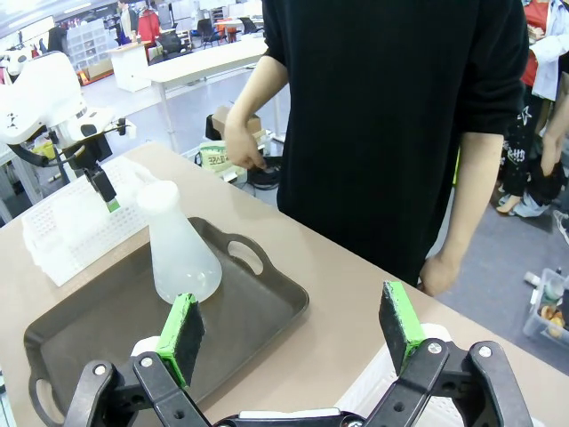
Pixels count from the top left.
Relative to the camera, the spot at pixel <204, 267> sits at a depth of 44 centimetres.
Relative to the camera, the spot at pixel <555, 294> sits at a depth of 107 centimetres.
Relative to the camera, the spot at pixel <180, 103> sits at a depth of 388 centimetres.
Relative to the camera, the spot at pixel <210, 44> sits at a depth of 564 centimetres.
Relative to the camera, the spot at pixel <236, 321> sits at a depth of 42 centimetres.
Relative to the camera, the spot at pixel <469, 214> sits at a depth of 46 centimetres.
